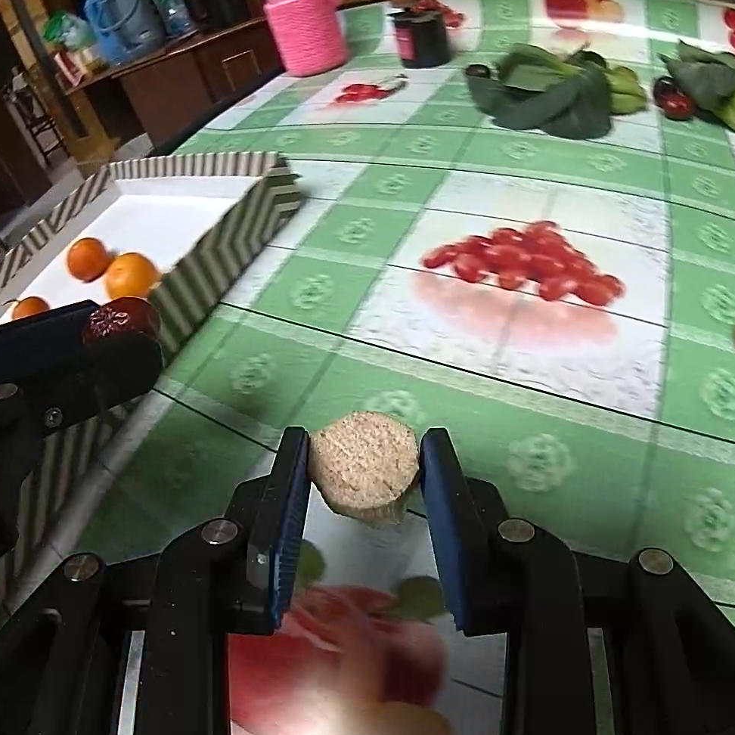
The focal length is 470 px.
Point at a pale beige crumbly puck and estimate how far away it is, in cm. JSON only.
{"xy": [363, 457], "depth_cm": 11.2}
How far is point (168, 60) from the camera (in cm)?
125.7
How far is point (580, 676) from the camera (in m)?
0.043
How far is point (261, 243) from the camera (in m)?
0.264
